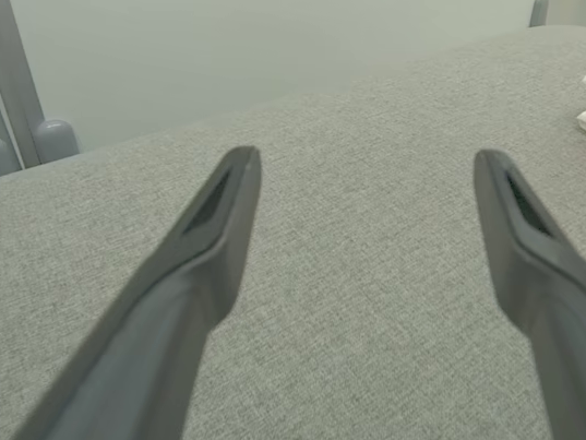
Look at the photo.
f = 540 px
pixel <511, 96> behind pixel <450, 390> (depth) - 194 mm
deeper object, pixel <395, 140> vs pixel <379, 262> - pixel <395, 140>
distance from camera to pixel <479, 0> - 942 mm
